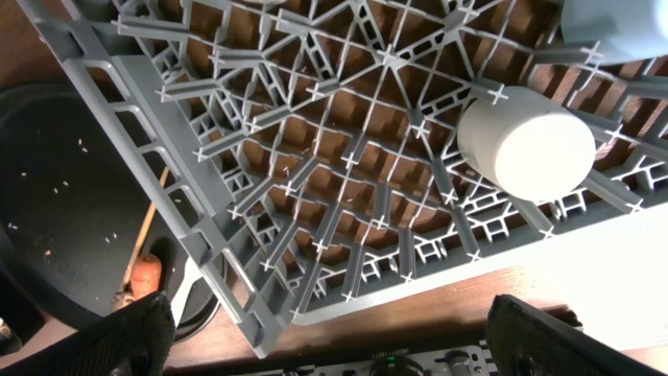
Which border of the image, left or right, is nearer to the light blue cup located at (x=621, y=25)? Answer: right
From the camera's view, if a tape measure were pulled out from the light blue cup located at (x=621, y=25) to reach the gripper, which way would it extend, left or right? Answer: left
